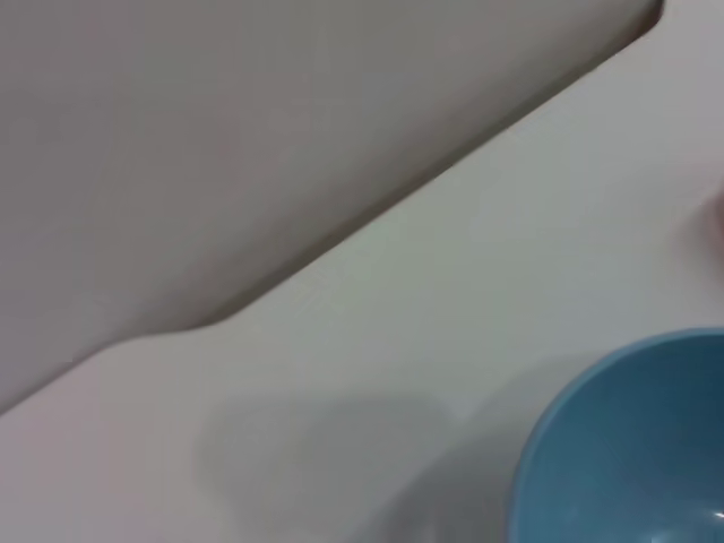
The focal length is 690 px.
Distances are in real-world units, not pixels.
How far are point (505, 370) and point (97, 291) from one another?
179 mm

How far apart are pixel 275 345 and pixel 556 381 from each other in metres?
0.125

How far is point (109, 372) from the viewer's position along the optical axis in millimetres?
316

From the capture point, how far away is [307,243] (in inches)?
14.71

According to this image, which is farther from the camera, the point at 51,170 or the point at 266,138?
the point at 266,138

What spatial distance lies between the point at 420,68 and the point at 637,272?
0.142 m

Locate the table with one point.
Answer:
[395, 293]

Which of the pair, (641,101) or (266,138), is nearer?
(266,138)

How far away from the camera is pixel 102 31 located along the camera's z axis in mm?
224

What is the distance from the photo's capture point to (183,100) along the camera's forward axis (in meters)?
0.263

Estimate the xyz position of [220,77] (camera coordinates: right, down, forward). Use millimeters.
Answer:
(-52, -76, 267)

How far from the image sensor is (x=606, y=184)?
35.3 cm

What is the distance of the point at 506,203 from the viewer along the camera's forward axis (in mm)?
352

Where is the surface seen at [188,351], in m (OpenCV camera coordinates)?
(-0.077, 0.035, 0.319)

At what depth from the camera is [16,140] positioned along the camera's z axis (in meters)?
0.231

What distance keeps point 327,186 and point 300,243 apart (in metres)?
0.037

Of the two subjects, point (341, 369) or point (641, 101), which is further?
point (641, 101)

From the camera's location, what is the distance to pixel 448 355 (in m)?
0.306
